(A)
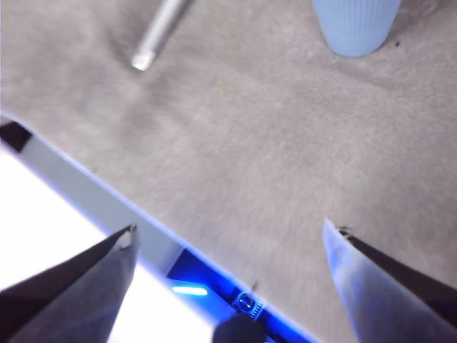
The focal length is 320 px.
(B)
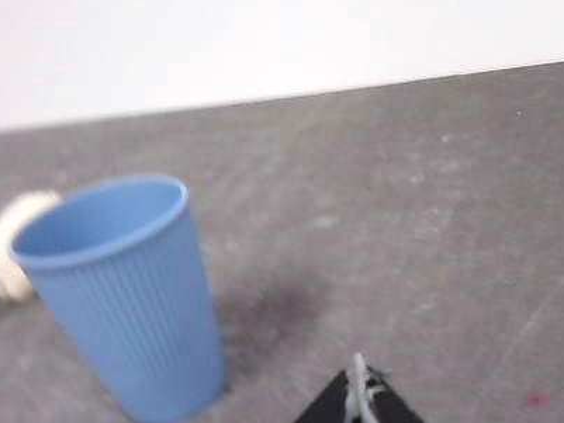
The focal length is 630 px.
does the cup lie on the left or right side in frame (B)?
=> left
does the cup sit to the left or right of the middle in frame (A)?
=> right
